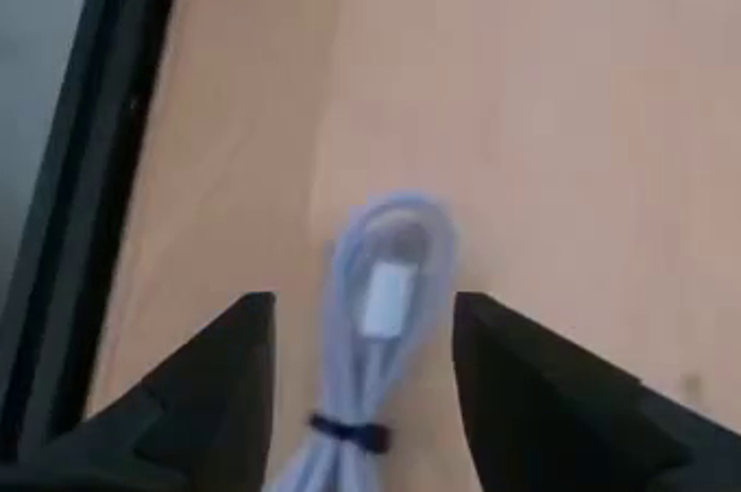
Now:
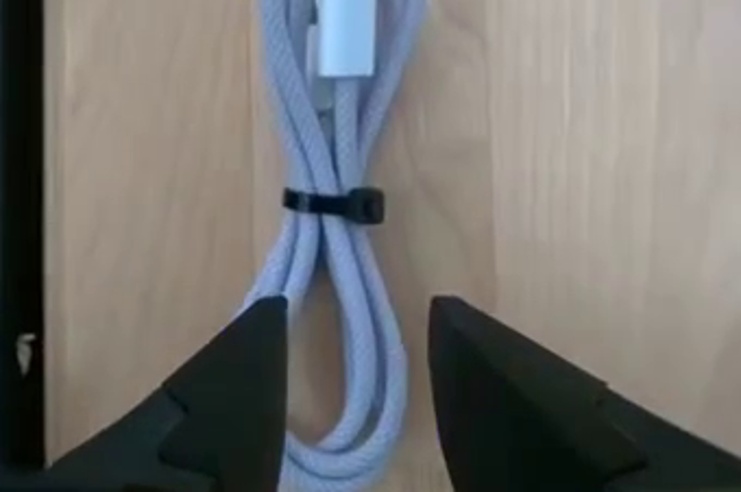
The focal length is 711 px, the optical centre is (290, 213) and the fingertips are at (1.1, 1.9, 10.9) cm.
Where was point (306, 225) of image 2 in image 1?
[325, 445]
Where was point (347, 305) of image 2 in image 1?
out of view
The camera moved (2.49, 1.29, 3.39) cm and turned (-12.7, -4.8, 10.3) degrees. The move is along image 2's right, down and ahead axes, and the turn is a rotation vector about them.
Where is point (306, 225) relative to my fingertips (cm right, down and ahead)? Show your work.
Same point in image 1: (325, 445)
Lens distortion: small
Corrected for the turn = (325, 445) rotated by (12.7, 4.8, -10.3) degrees = (408, 267)
Disparity in x = 408 - 306 = 102 px
Pixels from centre = 408 - 290 = 118 px
Depth = (focal length × move right - pixels from centre × move ahead) / disparity = (711 × 2.49 - 118 × 3.39) / 102 = (1770.39 - 400.02) / 102 = 1370.37 / 102 = 13.4 cm
Right of the camera = (x - centre x) × depth / focal length = (306 - 290) × 13.4 / 711 = 0.3 cm
Down from the camera = (y - centre y) × depth / focal length = (225 - 213) × 13.4 / 711 = 0.2 cm
Offset = (right, down, depth) - fingertips = (0.3, 0.2, 13.4) - (1.1, 1.9, 10.9) = (-0.8, -1.7, 2.5) cm
Between the fingers? no
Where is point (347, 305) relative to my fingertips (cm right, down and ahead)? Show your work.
Same point in image 1: out of view, so can't triangulate
Estimated depth ≈ 12.7 cm
Right of the camera = (x - centre x) × depth / focal length = (347 - 290) × 12.7 / 711 = 1.0 cm
Down from the camera = (y - centre y) × depth / focal length = (305 - 213) × 12.7 / 711 = 1.6 cm
Offset = (right, down, depth) - fingertips = (1.0, 1.6, 12.7) - (1.1, 1.9, 10.9) = (-0.1, -0.3, 1.8) cm
Between the fingers? no
